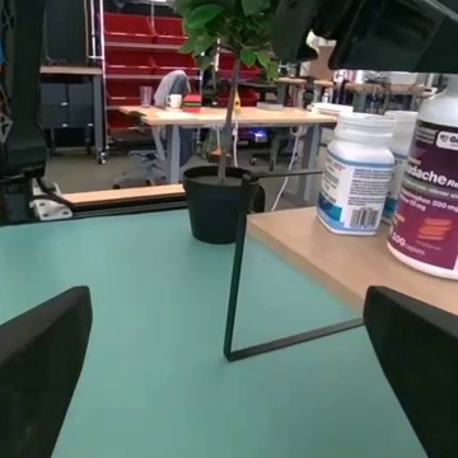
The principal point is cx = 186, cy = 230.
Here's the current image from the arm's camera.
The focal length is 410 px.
(1) Output the position of the smaller blue-labelled white bottle relative to the camera: x, y, z in centimetres, axes x right, y up, z backward.
Solution: (11.4, 4.0, -27.9)
